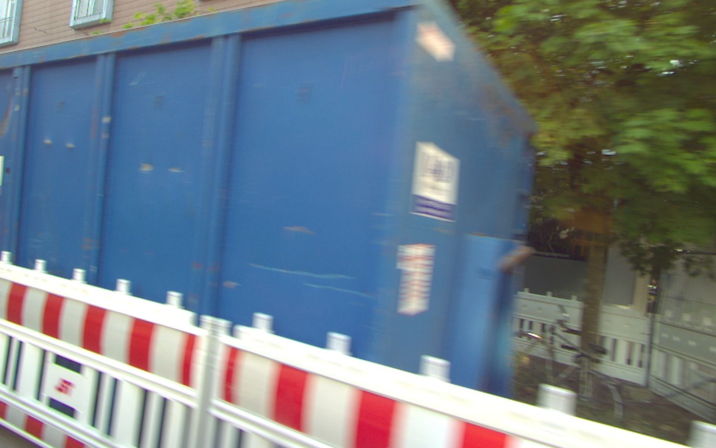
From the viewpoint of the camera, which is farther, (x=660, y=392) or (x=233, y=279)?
(x=660, y=392)

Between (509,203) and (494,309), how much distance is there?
1.07m

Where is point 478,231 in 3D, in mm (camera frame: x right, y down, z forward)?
(692, 43, 2918)

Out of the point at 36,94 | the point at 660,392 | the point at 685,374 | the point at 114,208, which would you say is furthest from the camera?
the point at 660,392

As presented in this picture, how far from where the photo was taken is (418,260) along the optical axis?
2.13 metres

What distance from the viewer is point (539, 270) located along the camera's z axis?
10.8m

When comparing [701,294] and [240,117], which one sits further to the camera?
[701,294]

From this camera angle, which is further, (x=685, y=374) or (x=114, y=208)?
(x=685, y=374)

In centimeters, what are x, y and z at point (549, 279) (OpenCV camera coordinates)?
(404, 113, 1078)

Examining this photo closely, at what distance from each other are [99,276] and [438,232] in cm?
202

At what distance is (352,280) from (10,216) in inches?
111

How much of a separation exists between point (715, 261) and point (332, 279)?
19.0 ft

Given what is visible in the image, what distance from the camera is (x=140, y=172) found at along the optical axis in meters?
2.75

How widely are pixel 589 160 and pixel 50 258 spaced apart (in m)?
5.01

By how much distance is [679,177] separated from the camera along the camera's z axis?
3800mm

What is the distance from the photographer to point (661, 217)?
4.69m

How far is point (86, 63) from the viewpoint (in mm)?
3021

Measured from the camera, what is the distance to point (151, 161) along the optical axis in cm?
270

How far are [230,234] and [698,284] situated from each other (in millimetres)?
6414

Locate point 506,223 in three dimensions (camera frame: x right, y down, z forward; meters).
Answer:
(1.01, 0.00, 3.49)

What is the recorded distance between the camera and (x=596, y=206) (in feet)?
18.5

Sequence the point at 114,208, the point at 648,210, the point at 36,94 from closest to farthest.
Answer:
the point at 114,208, the point at 36,94, the point at 648,210

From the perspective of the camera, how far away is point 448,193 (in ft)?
8.05
